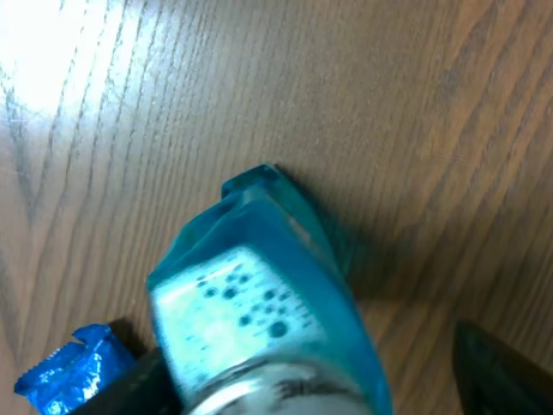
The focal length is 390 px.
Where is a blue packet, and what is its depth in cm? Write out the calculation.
Position in the image: (84, 365)
Edge pixels: (35, 406), (115, 338)
Apparent size = sqrt((115 - 35)^2 + (406 - 338)^2) = 105 px
Actual size: about 5.3 cm
Depth = focal length * actual size / apparent size = 390 * 5.3 / 105 = 19.7 cm
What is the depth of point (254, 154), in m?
0.192
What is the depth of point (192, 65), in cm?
18.2
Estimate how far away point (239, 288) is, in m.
0.072
